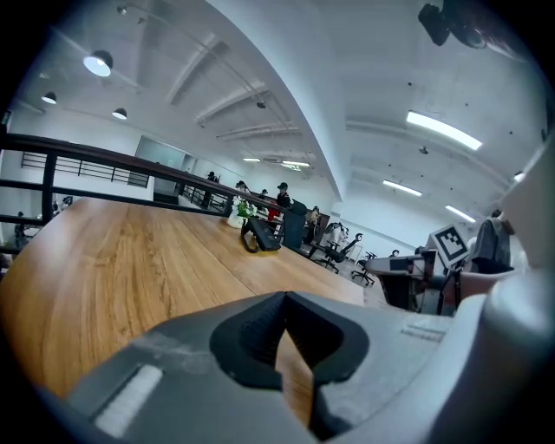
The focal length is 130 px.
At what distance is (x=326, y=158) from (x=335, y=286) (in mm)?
2456

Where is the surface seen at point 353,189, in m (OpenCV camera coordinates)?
(2.996, -1.469, 4.767)

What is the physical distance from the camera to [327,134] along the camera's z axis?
6.568ft

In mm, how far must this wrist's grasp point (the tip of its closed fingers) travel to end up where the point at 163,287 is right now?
257

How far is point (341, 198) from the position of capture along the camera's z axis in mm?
4499

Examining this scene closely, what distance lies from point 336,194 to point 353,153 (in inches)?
58.26

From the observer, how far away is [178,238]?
384 mm

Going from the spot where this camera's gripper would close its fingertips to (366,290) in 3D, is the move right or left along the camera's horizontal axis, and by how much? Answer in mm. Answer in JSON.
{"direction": "right", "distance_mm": 1983}

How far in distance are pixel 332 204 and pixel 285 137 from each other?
3.120m

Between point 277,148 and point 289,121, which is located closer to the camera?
point 289,121

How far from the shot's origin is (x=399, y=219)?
3814 millimetres

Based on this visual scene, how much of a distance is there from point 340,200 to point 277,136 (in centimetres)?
334.7

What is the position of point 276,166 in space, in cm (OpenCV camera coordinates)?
(-12.5, -272.9, 574.4)

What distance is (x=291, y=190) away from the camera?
568.6cm

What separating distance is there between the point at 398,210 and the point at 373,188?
4.155ft

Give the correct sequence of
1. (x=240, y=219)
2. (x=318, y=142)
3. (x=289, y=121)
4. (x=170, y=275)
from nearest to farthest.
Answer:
1. (x=170, y=275)
2. (x=240, y=219)
3. (x=318, y=142)
4. (x=289, y=121)

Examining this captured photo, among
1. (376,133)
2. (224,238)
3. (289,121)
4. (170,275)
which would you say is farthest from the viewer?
(289,121)

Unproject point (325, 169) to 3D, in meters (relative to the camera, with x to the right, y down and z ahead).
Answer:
(1.055, -1.276, 2.735)

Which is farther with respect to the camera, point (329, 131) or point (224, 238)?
point (329, 131)

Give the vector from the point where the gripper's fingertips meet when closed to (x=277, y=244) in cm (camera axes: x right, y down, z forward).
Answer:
(-1.7, 3.8, 54.0)

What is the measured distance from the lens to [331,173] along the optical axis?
2772 mm

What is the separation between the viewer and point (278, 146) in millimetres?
4774

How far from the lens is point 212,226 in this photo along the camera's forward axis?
642 millimetres

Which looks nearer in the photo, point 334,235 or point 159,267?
point 159,267

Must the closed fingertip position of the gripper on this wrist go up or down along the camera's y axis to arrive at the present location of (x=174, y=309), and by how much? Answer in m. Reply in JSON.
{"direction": "down", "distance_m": 0.089}

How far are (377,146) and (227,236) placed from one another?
13.738 ft

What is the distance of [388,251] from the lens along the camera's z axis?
388.6 centimetres
